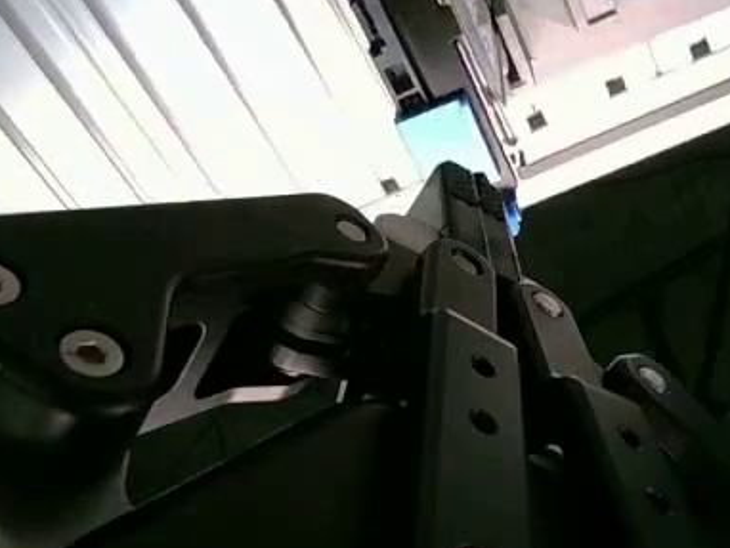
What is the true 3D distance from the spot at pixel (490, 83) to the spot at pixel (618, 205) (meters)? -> 1.119 m
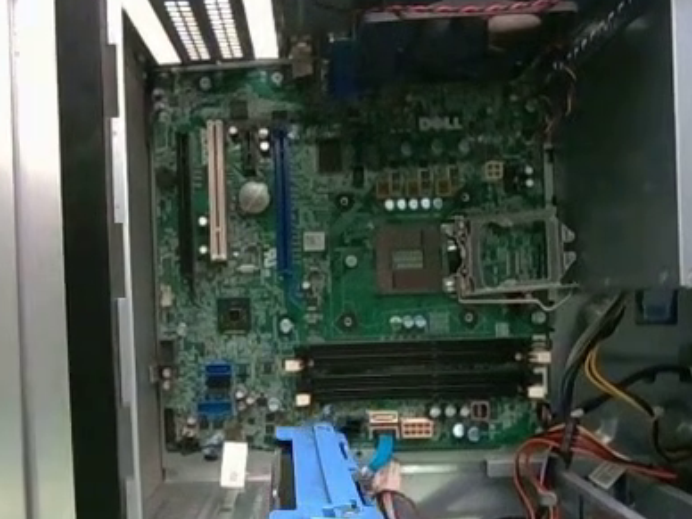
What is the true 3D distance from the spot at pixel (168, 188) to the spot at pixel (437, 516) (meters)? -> 0.271 m
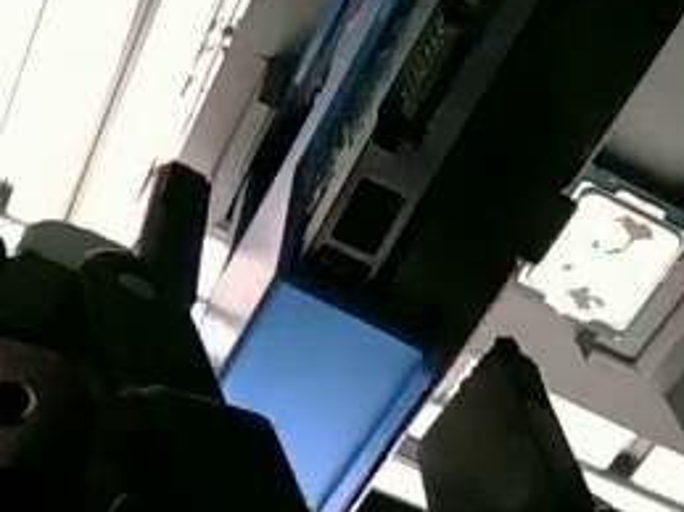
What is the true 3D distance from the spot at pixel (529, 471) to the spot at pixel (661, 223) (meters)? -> 0.145 m
